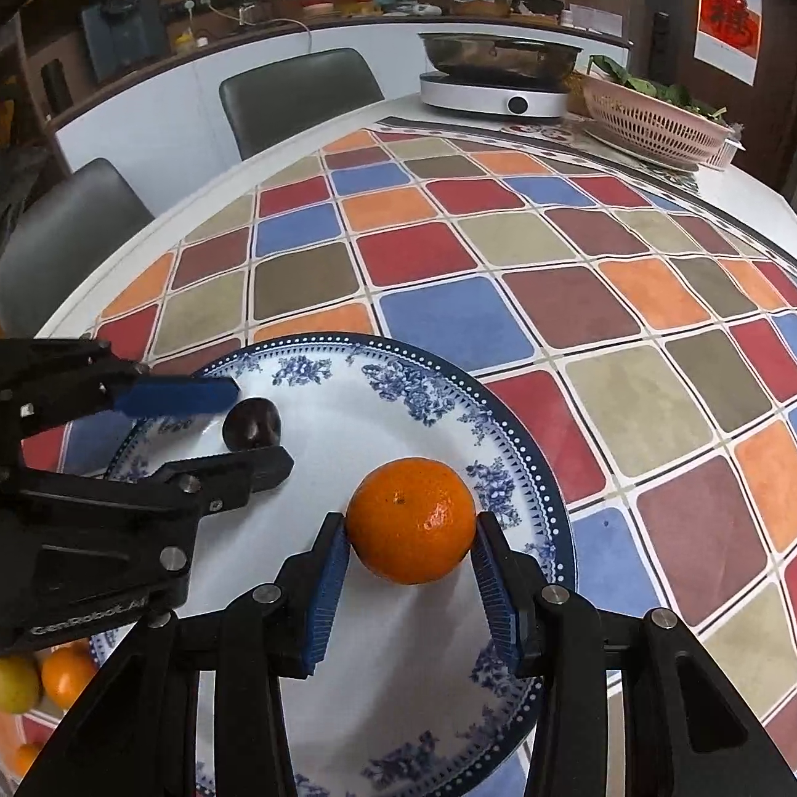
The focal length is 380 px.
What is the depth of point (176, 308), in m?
0.23
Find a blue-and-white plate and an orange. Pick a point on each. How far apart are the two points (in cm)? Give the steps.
Blue-and-white plate: pixel (412, 706), depth ~ 10.4 cm
Orange: pixel (412, 512), depth ~ 10.1 cm
Gap in the image plane ~ 7.3 cm
Depth gap = 10.4 - 10.1 = 0.3 cm
Straight-line distance = sqrt(gap in the image plane**2 + depth gap**2) = sqrt(7.3**2 + 0.3**2) = 7.3 cm
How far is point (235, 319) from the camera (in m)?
0.21
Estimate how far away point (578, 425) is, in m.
0.16
